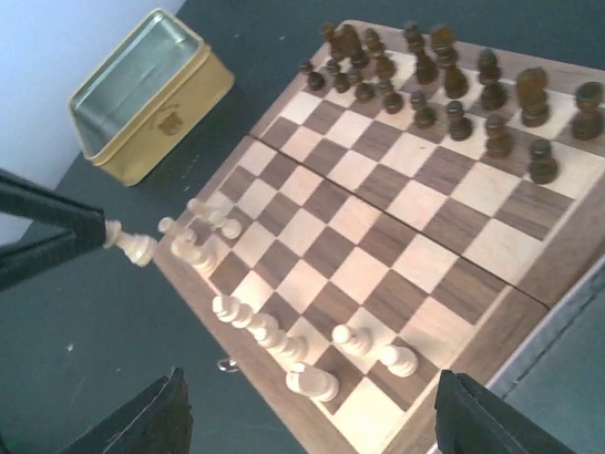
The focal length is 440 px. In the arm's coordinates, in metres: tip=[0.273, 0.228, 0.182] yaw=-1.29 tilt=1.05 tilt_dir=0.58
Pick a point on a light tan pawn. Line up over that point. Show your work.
Light tan pawn: at (399, 359)
Spot straight below the gripper: (453, 452)
Error right in the image ≈ -0.016 m
Error up in the image ≈ 0.043 m
Image right, in the arm's axes = (cos(yaw), sin(yaw)) = (cos(-1.29), sin(-1.29)) = (0.277, -0.961)
Image up, in the arm's axes = (-sin(yaw), cos(yaw)) = (0.961, 0.277)
Move = error right × image right + error up × image up = -0.016 × (0.277, -0.961) + 0.043 × (0.961, 0.277) = (0.037, 0.027) m
New position = tip + move = (0.273, 0.228) + (0.037, 0.027) = (0.310, 0.255) m
Length of the move = √(0.037² + 0.027²) = 0.046 m
Lined up already (within 0.02 m)? 0.046 ≥ 0.02, so no
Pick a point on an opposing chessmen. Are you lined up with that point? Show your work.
Opposing chessmen: at (588, 123)
Spot straight below the gripper: (453, 452)
Error right in the image ≈ 0.102 m
Error up in the image ≈ 0.160 m
Image right, in the arm's axes = (cos(yaw), sin(yaw)) = (cos(-1.29), sin(-1.29)) = (0.277, -0.961)
Image up, in the arm's axes = (-sin(yaw), cos(yaw)) = (0.961, 0.277)
Move = error right × image right + error up × image up = 0.102 × (0.277, -0.961) + 0.160 × (0.961, 0.277) = (0.182, -0.054) m
New position = tip + move = (0.273, 0.228) + (0.182, -0.054) = (0.455, 0.174) m
Length of the move = √(0.182² + (-0.054)²) = 0.190 m
Lined up (within 0.02 m)? 0.190 ≥ 0.02, so no
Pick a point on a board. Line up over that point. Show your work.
Board: at (387, 228)
Spot straight below the gripper: (453, 452)
Error right in the image ≈ -0.021 m
Error up in the image ≈ 0.134 m
Image right, in the arm's axes = (cos(yaw), sin(yaw)) = (cos(-1.29), sin(-1.29)) = (0.277, -0.961)
Image up, in the arm's axes = (-sin(yaw), cos(yaw)) = (0.961, 0.277)
Move = error right × image right + error up × image up = -0.021 × (0.277, -0.961) + 0.134 × (0.961, 0.277) = (0.123, 0.057) m
New position = tip + move = (0.273, 0.228) + (0.123, 0.057) = (0.396, 0.285) m
Length of the move = √(0.123² + 0.057²) = 0.136 m
Lined up already (within 0.02 m)? 0.136 ≥ 0.02, so no
